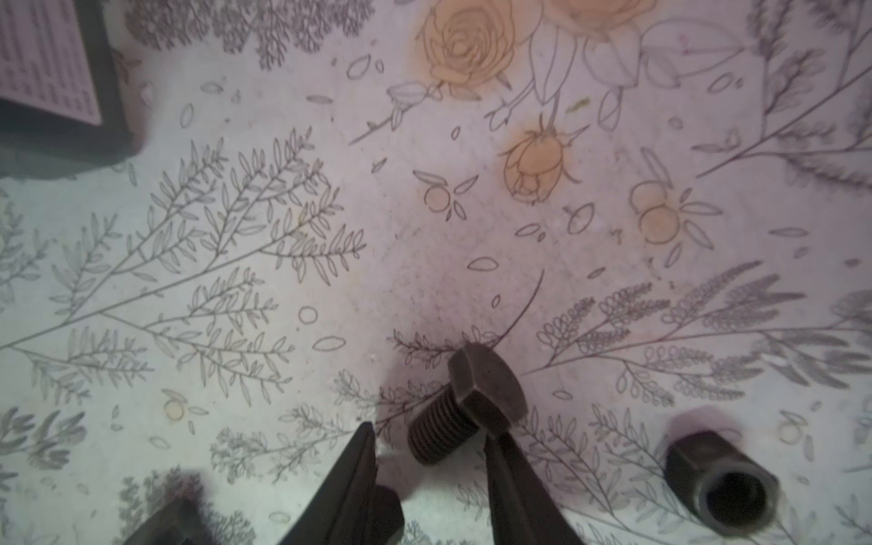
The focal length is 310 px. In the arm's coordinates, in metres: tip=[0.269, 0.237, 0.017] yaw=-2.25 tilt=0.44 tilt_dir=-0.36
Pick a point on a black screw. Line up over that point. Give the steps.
Black screw: at (464, 405)
Going straight down, the gripper lands at: (427, 439)
Gap right in the picture ≈ 0.012 m
Gap up in the picture ≈ 0.016 m
Picture right, in the arm's axes = (cos(yaw), sin(yaw)) = (cos(-2.25), sin(-2.25)) = (-0.628, -0.778)
Picture up, in the arm's axes = (-sin(yaw), cos(yaw)) = (0.778, -0.628)
Move = gap right × picture right + gap up × picture up = 0.012 × (-0.628, -0.778) + 0.016 × (0.778, -0.628) = (0.005, -0.019) m
Goal = tip + move = (0.269, 0.237) + (0.005, -0.019) = (0.274, 0.218) m
Length of the move = √(0.005² + (-0.019)²) = 0.01965 m
Lined up already (within 0.02 m)? 0.01965 < 0.02, so yes
